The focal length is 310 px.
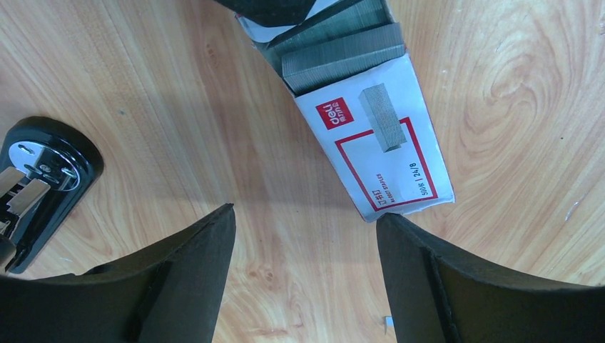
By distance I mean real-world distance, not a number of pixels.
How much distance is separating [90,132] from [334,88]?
0.11m

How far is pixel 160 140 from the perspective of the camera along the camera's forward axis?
13.3 centimetres

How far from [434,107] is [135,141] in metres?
0.12

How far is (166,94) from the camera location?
0.12 meters

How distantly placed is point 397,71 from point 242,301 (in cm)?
20.1

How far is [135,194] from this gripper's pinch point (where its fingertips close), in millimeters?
88

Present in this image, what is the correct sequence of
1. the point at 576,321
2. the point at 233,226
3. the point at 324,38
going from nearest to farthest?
the point at 576,321 → the point at 324,38 → the point at 233,226

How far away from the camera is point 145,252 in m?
0.09

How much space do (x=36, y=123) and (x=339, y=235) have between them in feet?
0.48

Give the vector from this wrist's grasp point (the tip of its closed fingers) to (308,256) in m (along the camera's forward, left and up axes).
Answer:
(0.031, -0.002, -0.031)

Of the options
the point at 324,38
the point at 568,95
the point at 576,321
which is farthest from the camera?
the point at 568,95

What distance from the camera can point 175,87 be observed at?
0.378 feet

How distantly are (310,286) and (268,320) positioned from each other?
0.221 ft

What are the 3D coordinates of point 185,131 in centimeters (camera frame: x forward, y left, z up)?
(12.8, 5.1, 1.8)

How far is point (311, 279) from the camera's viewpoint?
0.20 metres

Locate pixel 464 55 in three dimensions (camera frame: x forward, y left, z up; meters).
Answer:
(0.099, -0.050, 0.038)

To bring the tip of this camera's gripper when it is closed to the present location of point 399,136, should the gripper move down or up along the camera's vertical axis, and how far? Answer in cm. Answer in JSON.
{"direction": "up", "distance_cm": 3.0}

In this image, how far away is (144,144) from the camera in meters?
0.14

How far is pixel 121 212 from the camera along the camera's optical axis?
168mm

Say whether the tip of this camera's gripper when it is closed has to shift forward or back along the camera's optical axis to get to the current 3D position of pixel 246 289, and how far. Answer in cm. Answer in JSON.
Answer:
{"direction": "forward", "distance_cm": 6.4}

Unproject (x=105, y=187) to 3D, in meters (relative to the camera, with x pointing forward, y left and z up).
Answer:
(0.156, 0.103, -0.007)

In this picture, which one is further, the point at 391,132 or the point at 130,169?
the point at 130,169

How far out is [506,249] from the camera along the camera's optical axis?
161mm

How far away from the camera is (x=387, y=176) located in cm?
11.4

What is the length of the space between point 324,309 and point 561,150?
173 mm

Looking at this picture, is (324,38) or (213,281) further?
(213,281)
